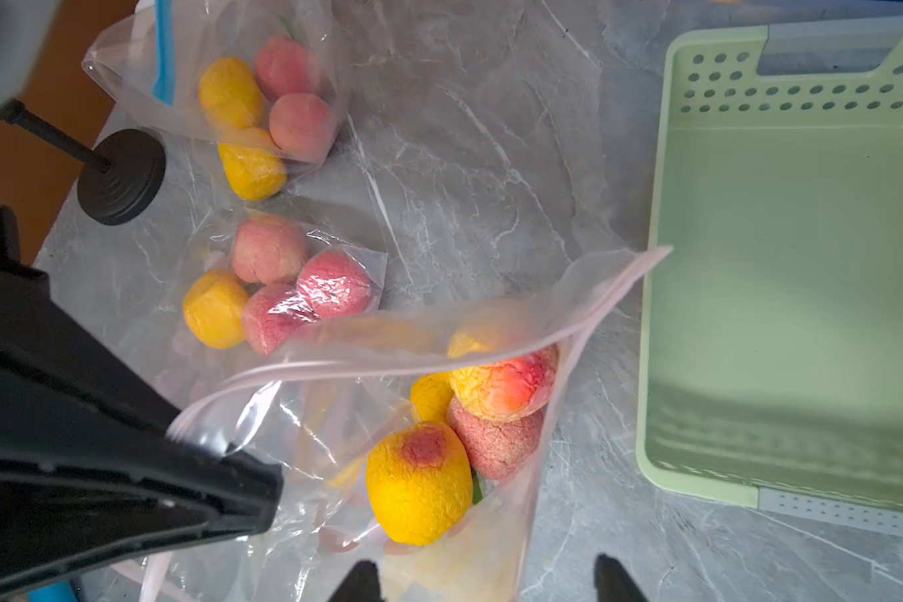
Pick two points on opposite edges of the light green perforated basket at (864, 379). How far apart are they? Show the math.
Actual size ≈ 29.5 cm
Opposite edges: (843, 21), (871, 529)
Apparent size = sqrt((871 - 843)^2 + (529 - 21)^2) = 509 px
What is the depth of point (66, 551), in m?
0.105
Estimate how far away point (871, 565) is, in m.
0.291
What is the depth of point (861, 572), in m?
0.291
